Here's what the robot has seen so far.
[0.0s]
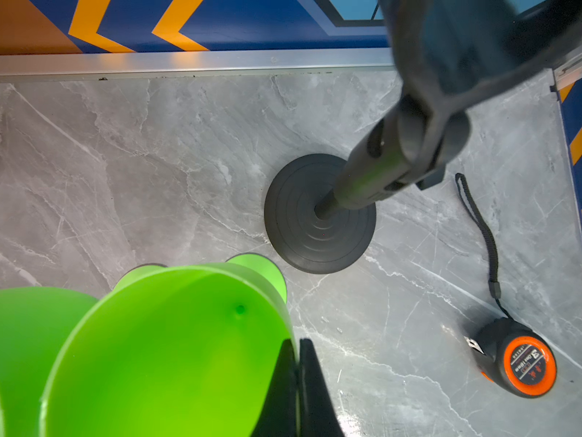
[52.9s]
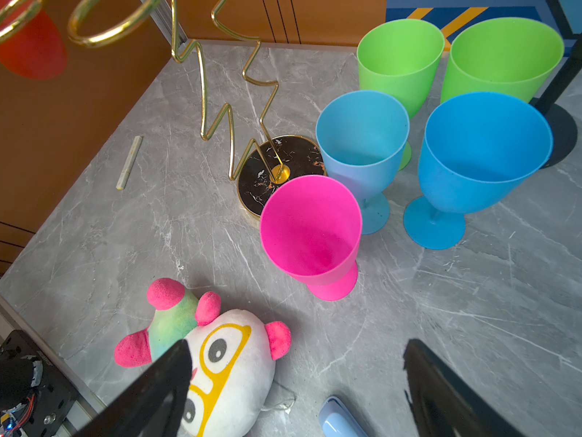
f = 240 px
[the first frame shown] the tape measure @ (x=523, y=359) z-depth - 21.4 centimetres.
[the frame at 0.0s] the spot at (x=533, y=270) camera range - 25.6 centimetres.
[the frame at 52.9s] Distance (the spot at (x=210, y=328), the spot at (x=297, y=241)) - 14.7 centimetres.
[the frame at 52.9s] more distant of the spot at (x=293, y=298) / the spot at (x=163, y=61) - The spot at (x=163, y=61).
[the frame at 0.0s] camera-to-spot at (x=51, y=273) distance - 23.8 centimetres.
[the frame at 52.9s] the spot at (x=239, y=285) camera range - 37.2 centimetres.
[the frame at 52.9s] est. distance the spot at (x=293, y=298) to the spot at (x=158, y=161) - 40.8 centimetres.
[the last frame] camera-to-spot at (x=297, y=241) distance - 25.3 centimetres.
